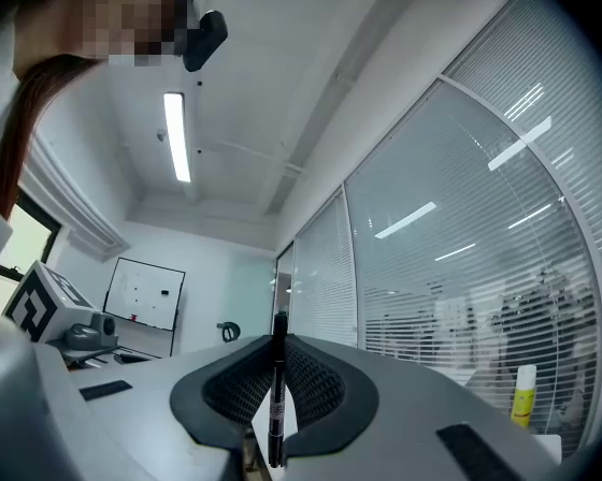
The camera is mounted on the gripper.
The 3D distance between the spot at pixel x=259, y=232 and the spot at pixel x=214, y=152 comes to 1.57 m.
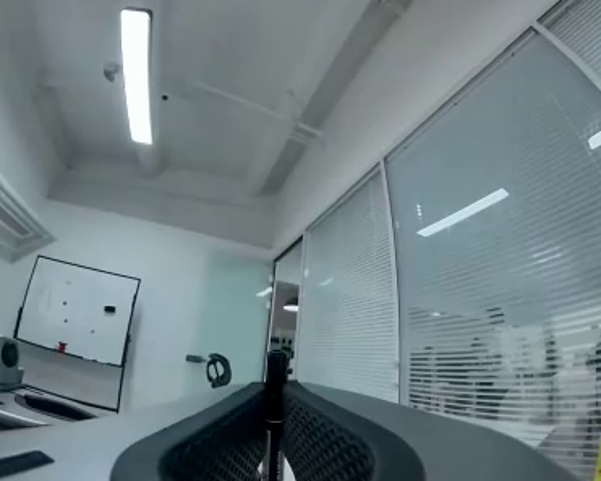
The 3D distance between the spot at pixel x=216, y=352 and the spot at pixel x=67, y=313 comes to 1.55 m.
